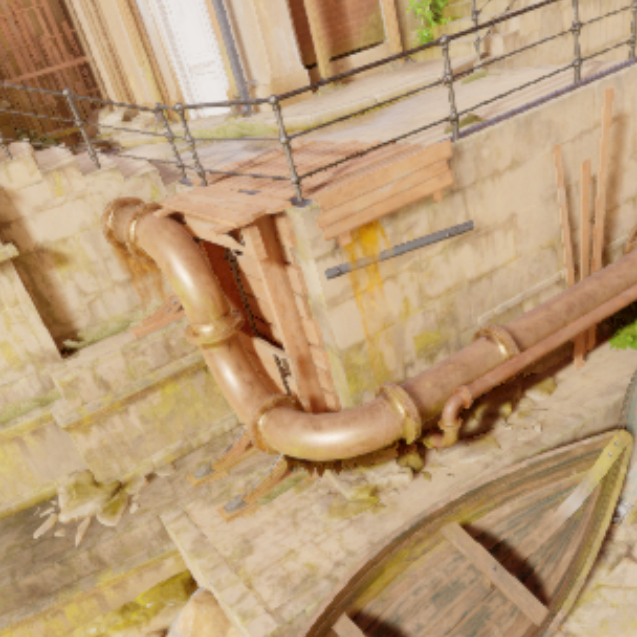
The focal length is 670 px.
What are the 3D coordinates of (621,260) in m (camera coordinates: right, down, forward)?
(3.92, -0.66, 8.90)

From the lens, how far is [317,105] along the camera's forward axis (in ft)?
38.5

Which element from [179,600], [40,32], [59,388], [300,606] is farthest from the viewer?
[40,32]

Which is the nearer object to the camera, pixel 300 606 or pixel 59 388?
pixel 300 606

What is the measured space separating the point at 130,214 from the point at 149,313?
182 cm

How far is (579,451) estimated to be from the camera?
7.01m

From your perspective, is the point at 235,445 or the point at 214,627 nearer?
the point at 214,627

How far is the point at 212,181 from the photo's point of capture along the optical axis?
910 cm

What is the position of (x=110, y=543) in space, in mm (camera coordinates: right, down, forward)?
(-2697, 2943, 8323)

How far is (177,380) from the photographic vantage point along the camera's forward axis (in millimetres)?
9549

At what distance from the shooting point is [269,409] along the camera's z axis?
25.2 feet

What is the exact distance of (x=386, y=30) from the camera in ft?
44.5

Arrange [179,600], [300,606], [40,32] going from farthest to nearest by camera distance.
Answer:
[40,32] > [179,600] > [300,606]

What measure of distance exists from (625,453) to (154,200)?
683 centimetres

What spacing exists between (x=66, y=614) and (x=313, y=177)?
246 inches

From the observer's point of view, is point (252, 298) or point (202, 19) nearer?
point (252, 298)

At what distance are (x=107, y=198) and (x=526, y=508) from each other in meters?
6.68

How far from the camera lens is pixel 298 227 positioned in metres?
7.03

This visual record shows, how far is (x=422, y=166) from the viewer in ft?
24.3

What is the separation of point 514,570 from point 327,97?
28.0 ft

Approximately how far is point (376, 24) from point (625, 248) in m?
6.63

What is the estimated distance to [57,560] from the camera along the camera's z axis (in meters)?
8.15

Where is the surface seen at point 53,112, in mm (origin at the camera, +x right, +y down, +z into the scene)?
(-5761, -4267, 15933)
